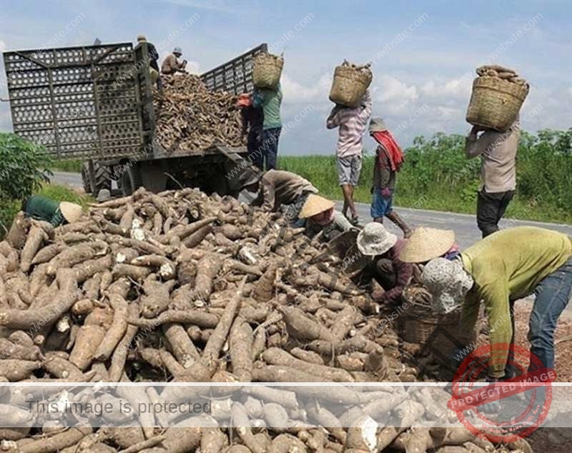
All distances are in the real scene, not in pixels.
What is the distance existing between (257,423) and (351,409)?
1.69 ft

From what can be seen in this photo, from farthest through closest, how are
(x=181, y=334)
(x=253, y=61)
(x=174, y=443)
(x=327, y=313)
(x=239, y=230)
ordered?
(x=253, y=61) → (x=239, y=230) → (x=327, y=313) → (x=181, y=334) → (x=174, y=443)

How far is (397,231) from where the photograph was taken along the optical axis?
9461 millimetres

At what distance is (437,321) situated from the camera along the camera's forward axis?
434 cm

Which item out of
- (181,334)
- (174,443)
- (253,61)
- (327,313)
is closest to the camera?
(174,443)

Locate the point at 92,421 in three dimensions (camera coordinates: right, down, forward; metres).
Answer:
(-0.99, 0.99, 3.22)

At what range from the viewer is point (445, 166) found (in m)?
19.3

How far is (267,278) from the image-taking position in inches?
191

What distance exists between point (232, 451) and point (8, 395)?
1.23 metres

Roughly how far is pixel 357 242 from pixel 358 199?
10671mm

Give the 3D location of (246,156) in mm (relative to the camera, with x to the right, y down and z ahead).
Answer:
(-557, -979, 8875)

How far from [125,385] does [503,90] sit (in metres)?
3.91

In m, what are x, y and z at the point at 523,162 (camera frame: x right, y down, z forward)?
(6.31, -1.70, 16.81)

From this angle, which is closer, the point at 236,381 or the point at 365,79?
the point at 236,381

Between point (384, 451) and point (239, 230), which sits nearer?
point (384, 451)

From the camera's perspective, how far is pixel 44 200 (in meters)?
6.74

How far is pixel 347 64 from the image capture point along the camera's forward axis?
23.6 ft

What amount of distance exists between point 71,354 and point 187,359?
2.33ft

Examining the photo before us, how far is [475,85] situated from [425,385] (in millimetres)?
3010

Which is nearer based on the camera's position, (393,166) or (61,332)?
(61,332)

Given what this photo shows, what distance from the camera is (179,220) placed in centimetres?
652

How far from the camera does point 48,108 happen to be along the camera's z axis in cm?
794

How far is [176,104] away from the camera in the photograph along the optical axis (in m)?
9.01
